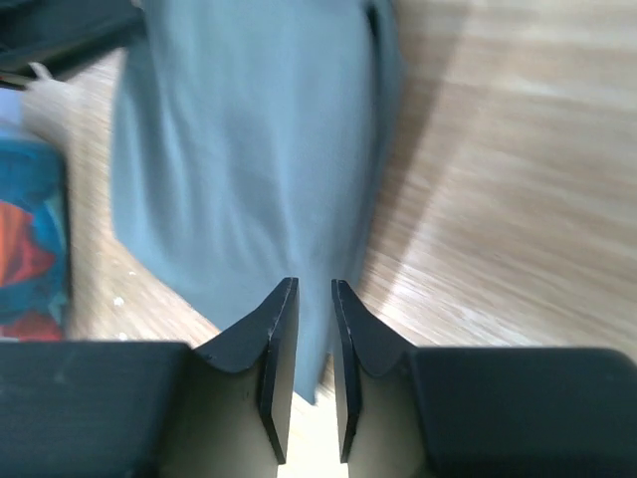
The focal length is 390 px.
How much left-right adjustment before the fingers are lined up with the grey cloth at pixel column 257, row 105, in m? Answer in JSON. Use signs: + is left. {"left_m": 0.030}
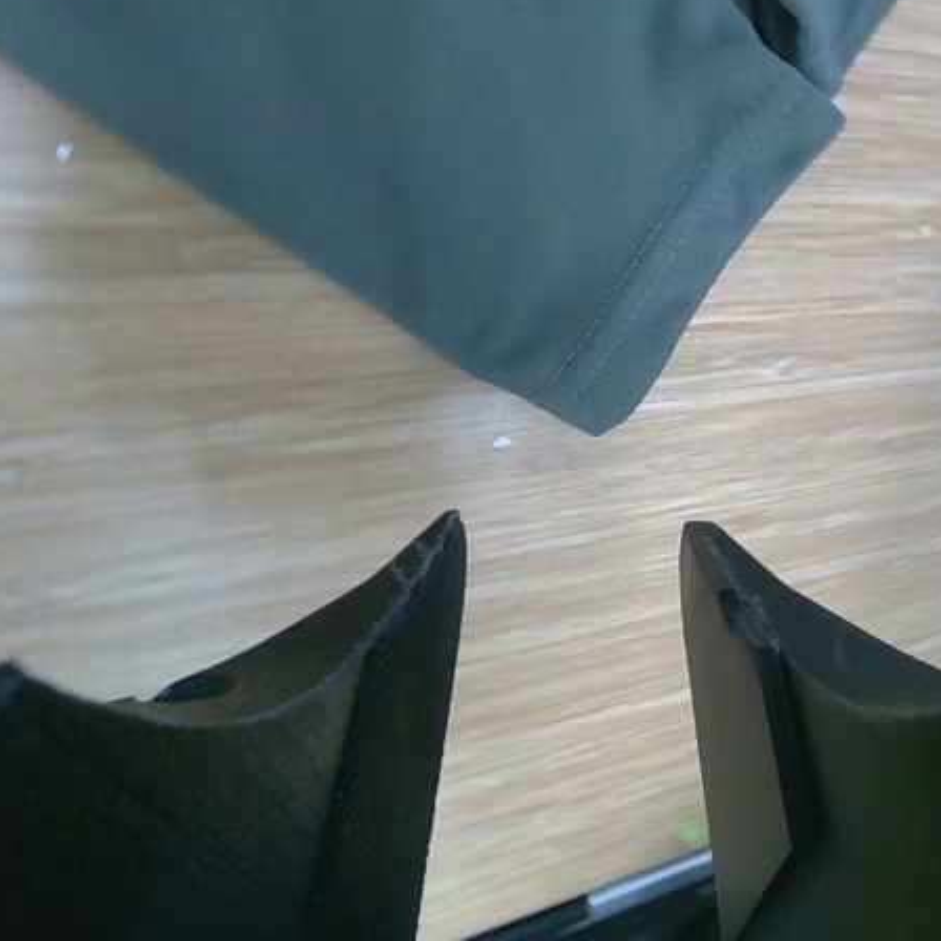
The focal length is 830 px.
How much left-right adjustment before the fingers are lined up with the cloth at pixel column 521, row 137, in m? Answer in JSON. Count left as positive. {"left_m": 0.011}
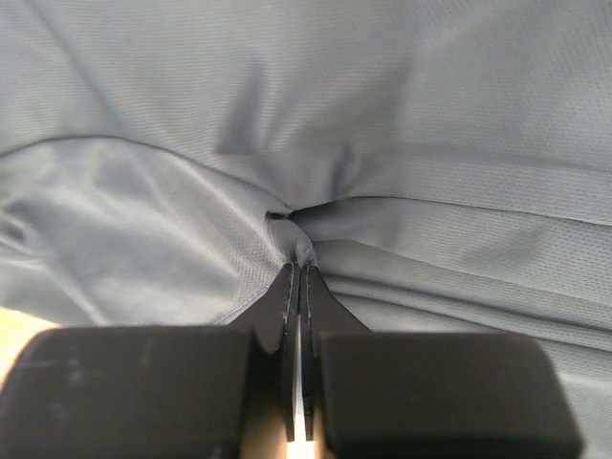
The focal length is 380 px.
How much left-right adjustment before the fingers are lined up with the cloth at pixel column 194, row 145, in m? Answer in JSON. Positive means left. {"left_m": 0.043}
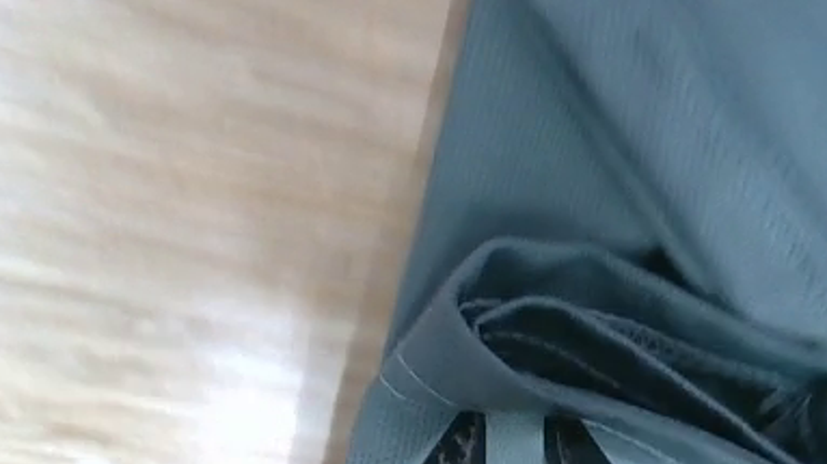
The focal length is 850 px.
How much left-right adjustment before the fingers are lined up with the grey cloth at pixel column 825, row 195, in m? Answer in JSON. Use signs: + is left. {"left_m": -0.054}
